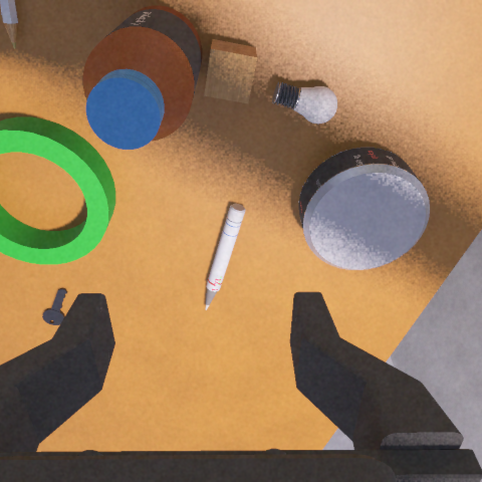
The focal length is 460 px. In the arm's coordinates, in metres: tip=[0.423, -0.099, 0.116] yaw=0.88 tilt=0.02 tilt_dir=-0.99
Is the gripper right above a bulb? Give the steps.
Bulb: at (307, 101)
Where the gripper would land: (219, 105)
Error right in the picture ≈ 0.055 m
Error up in the picture ≈ 0.008 m
Picture right, in the arm's axes = (cos(yaw), sin(yaw)) = (cos(0.88), sin(0.88)) = (0.637, 0.771)
Picture up, in the arm's axes = (-sin(yaw), cos(yaw)) = (-0.771, 0.637)
Move = error right × picture right + error up × picture up = 0.055 × (0.637, 0.771) + 0.008 × (-0.771, 0.637) = (0.029, 0.048) m
Target = tip + move = (0.423, -0.099) + (0.029, 0.048) = (0.452, -0.051) m
Length of the move = √(0.029² + 0.048²) = 0.056 m
Lined up (within 0.02 m)? 0.056 ≥ 0.02, so no
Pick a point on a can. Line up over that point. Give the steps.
Can: at (363, 209)
Where the gripper would land: (219, 105)
Error right in the picture ≈ 0.094 m
Error up in the picture ≈ -0.059 m
Picture right, in the arm's axes = (cos(yaw), sin(yaw)) = (cos(0.88), sin(0.88)) = (0.637, 0.771)
Picture up, in the arm's axes = (-sin(yaw), cos(yaw)) = (-0.771, 0.637)
Move = error right × picture right + error up × picture up = 0.094 × (0.637, 0.771) + (-0.059) × (-0.771, 0.637) = (0.105, 0.035) m
Target = tip + move = (0.423, -0.099) + (0.105, 0.035) = (0.528, -0.064) m
Length of the move = √(0.105² + 0.035²) = 0.111 m
Lined up before the move (within 0.02 m)? 0.111 ≥ 0.02, so no
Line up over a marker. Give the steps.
Marker: at (224, 250)
Where the gripper would land: (219, 105)
Error right in the picture ≈ 0.001 m
Error up in the picture ≈ -0.108 m
Picture right, in the arm's axes = (cos(yaw), sin(yaw)) = (cos(0.88), sin(0.88)) = (0.637, 0.771)
Picture up, in the arm's axes = (-sin(yaw), cos(yaw)) = (-0.771, 0.637)
Move = error right × picture right + error up × picture up = 0.001 × (0.637, 0.771) + (-0.108) × (-0.771, 0.637) = (0.084, -0.068) m
Target = tip + move = (0.423, -0.099) + (0.084, -0.068) = (0.507, -0.167) m
Length of the move = √(0.084² + (-0.068)²) = 0.108 m
Lined up before the move (within 0.02 m)? 0.108 ≥ 0.02, so no
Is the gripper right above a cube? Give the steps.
Cube: at (230, 71)
Where the gripper would land: (219, 105)
Error right in the picture ≈ 0.008 m
Error up in the picture ≈ 0.028 m
Picture right, in the arm's axes = (cos(yaw), sin(yaw)) = (cos(0.88), sin(0.88)) = (0.637, 0.771)
Picture up, in the arm's axes = (-sin(yaw), cos(yaw)) = (-0.771, 0.637)
Move = error right × picture right + error up × picture up = 0.008 × (0.637, 0.771) + 0.028 × (-0.771, 0.637) = (-0.016, 0.024) m
Target = tip + move = (0.423, -0.099) + (-0.016, 0.024) = (0.407, -0.075) m
Length of the move = √((-0.016)² + 0.024²) = 0.029 m
Lined up (within 0.02 m)? 0.029 ≥ 0.02, so no
